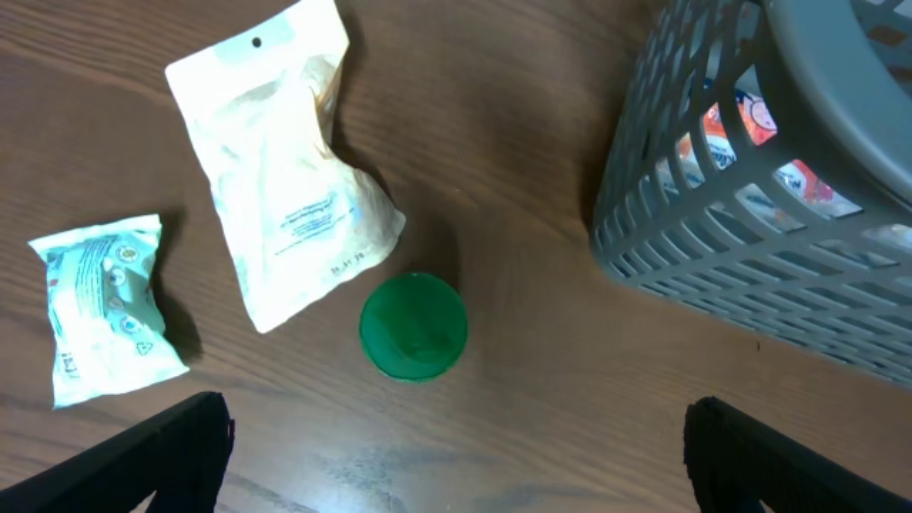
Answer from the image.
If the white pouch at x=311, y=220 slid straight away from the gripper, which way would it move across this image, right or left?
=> left
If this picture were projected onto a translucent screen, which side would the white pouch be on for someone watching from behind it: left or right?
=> right
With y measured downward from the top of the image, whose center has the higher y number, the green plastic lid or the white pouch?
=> the green plastic lid
